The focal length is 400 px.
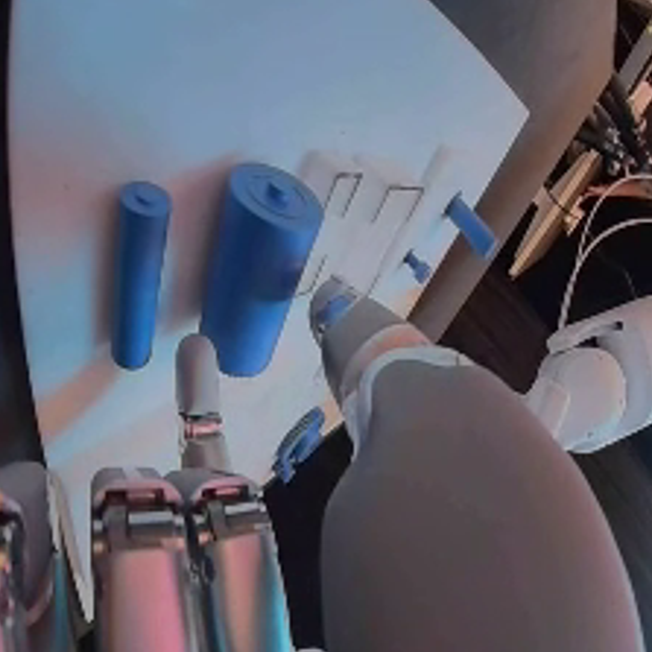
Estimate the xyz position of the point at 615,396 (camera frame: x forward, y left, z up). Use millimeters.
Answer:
(327, -283, -41)

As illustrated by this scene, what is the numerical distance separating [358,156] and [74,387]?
0.14 metres

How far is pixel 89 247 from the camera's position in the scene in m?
0.10

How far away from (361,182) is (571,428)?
306 mm

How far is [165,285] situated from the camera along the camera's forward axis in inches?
5.15

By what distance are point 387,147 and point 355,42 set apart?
0.06 m

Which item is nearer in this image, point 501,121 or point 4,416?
point 4,416

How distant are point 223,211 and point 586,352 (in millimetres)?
377

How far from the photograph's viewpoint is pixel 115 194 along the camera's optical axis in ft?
0.32

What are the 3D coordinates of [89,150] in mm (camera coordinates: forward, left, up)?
(84, 56, 37)

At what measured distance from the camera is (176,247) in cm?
12.6

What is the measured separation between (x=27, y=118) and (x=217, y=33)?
0.05 metres

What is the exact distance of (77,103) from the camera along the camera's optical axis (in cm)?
7.5

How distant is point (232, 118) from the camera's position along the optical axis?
11.4 centimetres

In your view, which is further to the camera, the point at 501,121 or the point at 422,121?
the point at 501,121

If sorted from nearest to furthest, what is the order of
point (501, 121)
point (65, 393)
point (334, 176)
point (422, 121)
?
point (65, 393) → point (334, 176) → point (422, 121) → point (501, 121)

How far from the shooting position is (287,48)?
114 millimetres

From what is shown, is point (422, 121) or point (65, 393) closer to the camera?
point (65, 393)

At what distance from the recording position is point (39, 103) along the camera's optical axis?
0.221ft

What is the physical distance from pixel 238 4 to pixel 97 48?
3.8 cm

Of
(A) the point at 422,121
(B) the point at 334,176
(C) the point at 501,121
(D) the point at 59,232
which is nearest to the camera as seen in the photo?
(D) the point at 59,232

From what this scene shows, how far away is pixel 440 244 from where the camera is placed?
0.34 m

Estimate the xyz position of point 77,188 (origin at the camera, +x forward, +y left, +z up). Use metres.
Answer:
(0.086, 0.061, 0.030)
